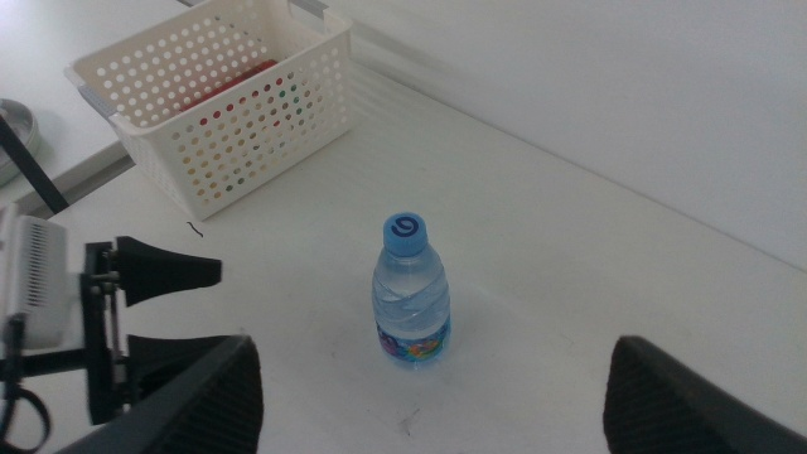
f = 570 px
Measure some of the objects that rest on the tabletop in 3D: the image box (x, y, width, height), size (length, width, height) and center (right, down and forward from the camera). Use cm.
1. clear plastic water bottle: [372, 213, 79, 154], [5.9, 3.6, 16.6], [0.7, 6.4, 45.1] cm

